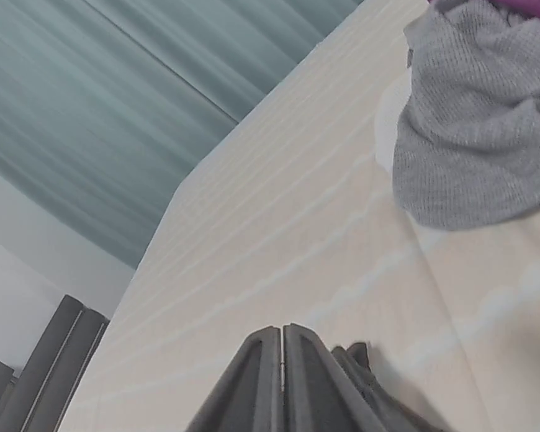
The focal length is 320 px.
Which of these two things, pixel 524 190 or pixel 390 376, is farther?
pixel 390 376

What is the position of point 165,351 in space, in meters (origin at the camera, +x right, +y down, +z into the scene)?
(-0.158, 0.210, 0.472)

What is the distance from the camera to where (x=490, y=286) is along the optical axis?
17.0 centimetres

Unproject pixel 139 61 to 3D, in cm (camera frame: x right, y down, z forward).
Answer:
(-66.7, -75.8, 143.6)

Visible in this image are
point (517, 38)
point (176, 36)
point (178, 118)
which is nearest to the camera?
point (517, 38)

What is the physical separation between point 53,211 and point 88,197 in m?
0.403

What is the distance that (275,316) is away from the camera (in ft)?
1.033

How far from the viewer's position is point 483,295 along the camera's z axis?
0.170m

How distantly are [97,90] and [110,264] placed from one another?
56.65 inches

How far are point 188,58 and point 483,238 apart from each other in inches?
60.01

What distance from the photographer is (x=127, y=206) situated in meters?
2.164

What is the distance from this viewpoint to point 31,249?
6.522ft

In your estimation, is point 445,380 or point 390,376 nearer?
point 445,380

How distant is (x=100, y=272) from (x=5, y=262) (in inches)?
28.31

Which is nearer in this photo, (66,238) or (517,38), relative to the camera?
(517,38)

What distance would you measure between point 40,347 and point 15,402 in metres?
0.381

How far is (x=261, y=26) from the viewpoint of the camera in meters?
1.255

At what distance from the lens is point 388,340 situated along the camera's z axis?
0.208 meters

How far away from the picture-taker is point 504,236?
0.178 meters

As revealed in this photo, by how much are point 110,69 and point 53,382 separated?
187.6 centimetres

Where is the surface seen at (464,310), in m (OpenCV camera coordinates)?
(0.116, 0.060, 0.176)

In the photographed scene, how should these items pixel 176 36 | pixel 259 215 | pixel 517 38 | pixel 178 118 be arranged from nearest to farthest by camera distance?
pixel 517 38 → pixel 259 215 → pixel 176 36 → pixel 178 118

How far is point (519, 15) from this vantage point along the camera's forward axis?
0.149 metres
